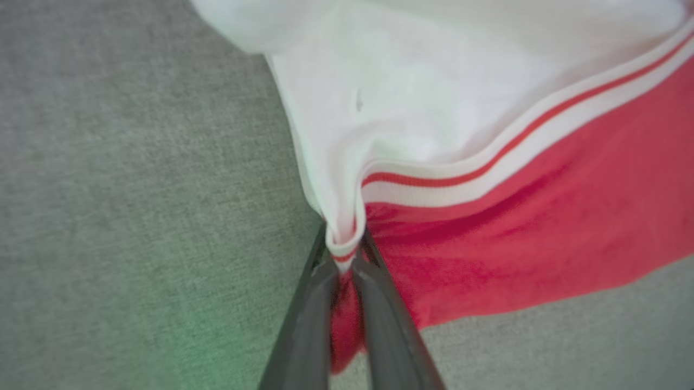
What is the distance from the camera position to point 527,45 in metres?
0.101

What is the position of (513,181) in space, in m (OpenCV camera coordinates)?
(0.067, -0.002, 0.104)

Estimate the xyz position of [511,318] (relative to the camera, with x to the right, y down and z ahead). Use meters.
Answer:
(0.080, 0.064, 0.126)

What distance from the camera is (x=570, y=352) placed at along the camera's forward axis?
134 mm

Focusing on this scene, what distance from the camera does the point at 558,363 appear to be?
13.4 centimetres

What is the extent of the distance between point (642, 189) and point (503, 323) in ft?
0.272

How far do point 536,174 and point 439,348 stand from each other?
0.289 ft

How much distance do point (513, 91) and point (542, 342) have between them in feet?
0.408

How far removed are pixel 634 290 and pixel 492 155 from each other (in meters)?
0.127

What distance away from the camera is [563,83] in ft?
0.362

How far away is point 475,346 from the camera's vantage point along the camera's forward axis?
0.124m

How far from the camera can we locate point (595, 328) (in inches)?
5.32

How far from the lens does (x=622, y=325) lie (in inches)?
5.47

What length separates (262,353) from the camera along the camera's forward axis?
0.335 feet

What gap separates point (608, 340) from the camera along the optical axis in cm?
13.8

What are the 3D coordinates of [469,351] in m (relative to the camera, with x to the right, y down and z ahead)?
(0.059, 0.079, 0.124)

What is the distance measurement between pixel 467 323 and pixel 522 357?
1.59 inches
